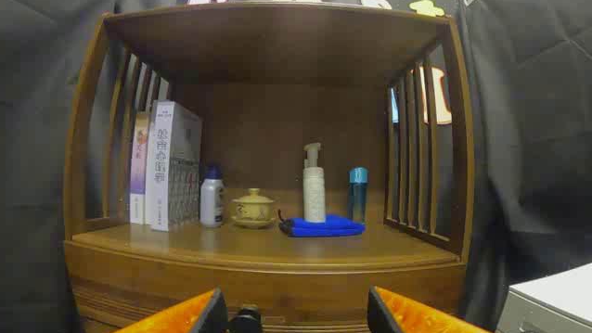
> What is the distance between the camera and pixel x=495, y=300?
~36.1 in.
> In this image, which is closer: the white pump bottle at x=315, y=185 or the wooden cabinet at x=269, y=273?
The wooden cabinet.
> Camera distance of the lidded ceramic pot at x=255, y=208?
~22.5 in.
> Tell me the distance between the camera and the folded blue cloth at x=325, y=227.
~20.5 in.
> Estimate the camera's range to the teal-capped bottle at x=358, y=194.
~23.9 in.
> How far is the dark cap at x=212, y=172 from me, looking through this camera?
~22.3 in.
